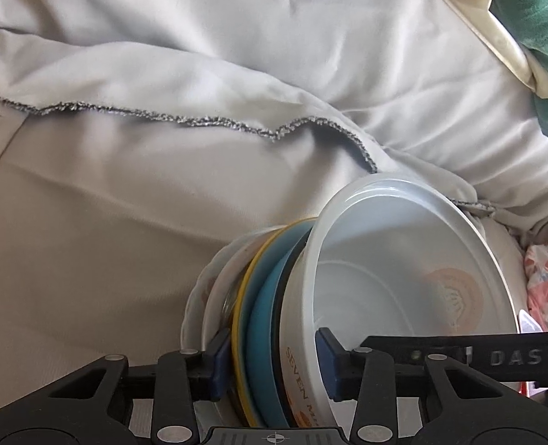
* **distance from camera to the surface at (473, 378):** 71 millimeters
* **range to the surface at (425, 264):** 171 millimeters
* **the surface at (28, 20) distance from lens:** 285 millimeters
